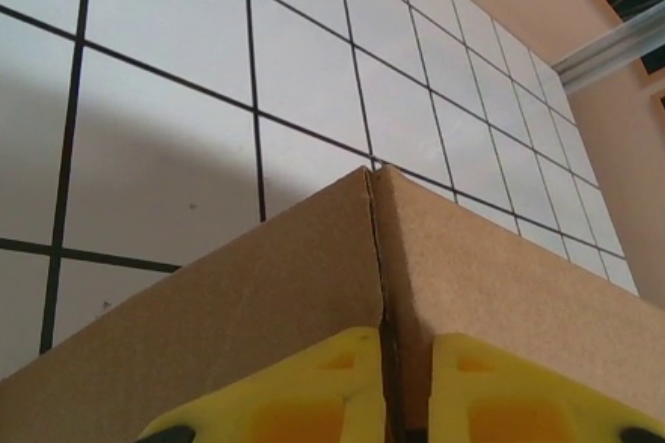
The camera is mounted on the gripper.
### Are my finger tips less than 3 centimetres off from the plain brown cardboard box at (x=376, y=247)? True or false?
True

